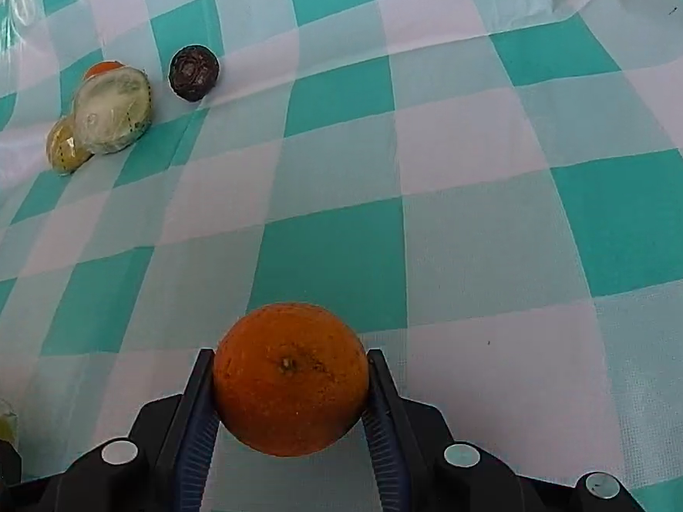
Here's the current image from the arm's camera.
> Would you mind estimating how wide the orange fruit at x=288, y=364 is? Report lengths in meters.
Approximately 0.035 m
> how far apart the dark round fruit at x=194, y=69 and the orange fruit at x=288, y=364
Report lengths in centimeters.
Approximately 24.8 cm
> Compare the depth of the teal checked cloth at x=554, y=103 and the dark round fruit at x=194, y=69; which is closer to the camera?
The teal checked cloth
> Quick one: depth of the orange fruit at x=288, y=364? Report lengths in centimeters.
Approximately 9.8 cm
